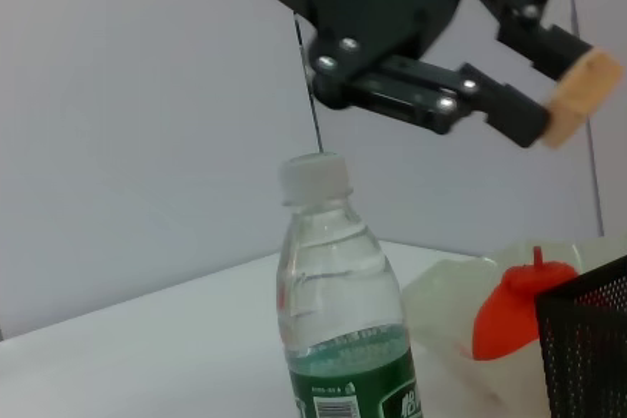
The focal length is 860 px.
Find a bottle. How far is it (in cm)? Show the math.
Location: (338, 291)
Endpoints: (285, 353), (405, 331)
Span in the image = sqrt((405 - 285)^2 + (353 - 331)^2) = 122 px
Real span ≈ 5.6 cm
Distance from the camera = focal length * real span / span in the image = 860 * 5.6 / 122 = 39.5 cm
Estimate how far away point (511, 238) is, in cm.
78.9
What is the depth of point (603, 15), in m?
0.64
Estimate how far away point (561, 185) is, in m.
0.72
